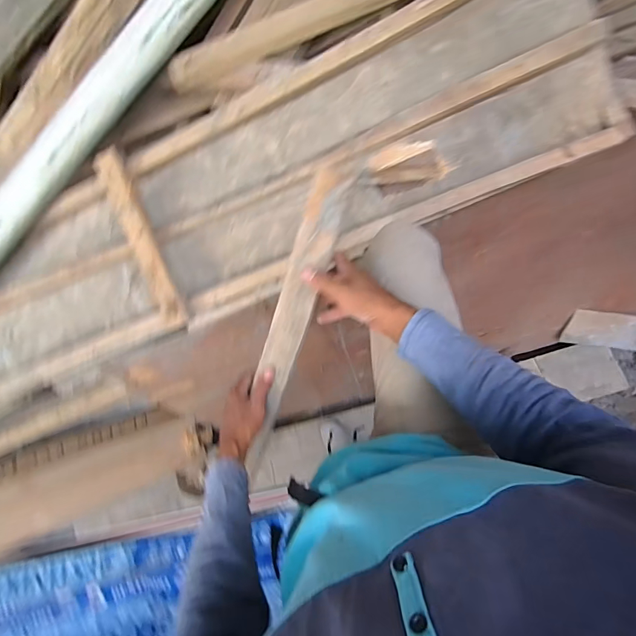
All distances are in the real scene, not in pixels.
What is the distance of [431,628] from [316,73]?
3.110 ft

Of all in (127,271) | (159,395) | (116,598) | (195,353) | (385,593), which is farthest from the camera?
(116,598)

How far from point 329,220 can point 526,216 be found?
0.896 m

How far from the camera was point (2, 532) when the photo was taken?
1369 mm

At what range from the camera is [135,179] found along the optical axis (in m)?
0.867

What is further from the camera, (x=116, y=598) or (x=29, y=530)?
(x=116, y=598)

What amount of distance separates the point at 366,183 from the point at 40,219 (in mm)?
797

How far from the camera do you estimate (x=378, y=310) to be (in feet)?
1.637

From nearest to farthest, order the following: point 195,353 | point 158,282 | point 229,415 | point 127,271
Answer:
point 229,415, point 158,282, point 127,271, point 195,353

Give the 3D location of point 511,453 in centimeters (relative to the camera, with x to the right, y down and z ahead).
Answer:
(20.5, 14.4, 40.7)

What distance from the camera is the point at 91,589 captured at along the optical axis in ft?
5.213

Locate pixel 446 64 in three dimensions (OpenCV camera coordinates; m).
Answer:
(0.264, -0.523, 0.815)

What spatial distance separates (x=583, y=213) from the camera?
3.926ft

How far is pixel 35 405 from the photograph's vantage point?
1150 mm

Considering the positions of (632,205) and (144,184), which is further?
(632,205)

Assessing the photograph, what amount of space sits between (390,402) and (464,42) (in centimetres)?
75.0

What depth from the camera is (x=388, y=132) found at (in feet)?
2.647

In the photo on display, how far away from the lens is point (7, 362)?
1.066 meters

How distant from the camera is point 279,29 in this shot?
853 millimetres

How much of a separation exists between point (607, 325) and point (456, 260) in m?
0.756

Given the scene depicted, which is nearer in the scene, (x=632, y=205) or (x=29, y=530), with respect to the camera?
(x=632, y=205)

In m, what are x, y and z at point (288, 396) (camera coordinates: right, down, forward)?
(-0.120, 0.310, 1.474)

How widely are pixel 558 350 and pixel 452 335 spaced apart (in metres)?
1.300
